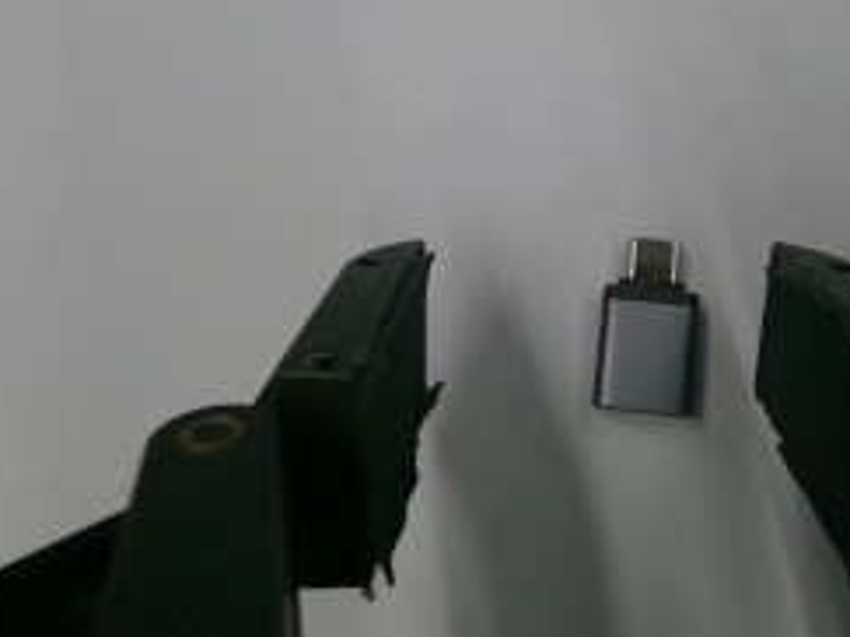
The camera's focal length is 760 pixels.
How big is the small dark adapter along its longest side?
2.5 centimetres.
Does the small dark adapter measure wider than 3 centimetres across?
Nope.
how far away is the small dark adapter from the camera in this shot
11.2 centimetres.
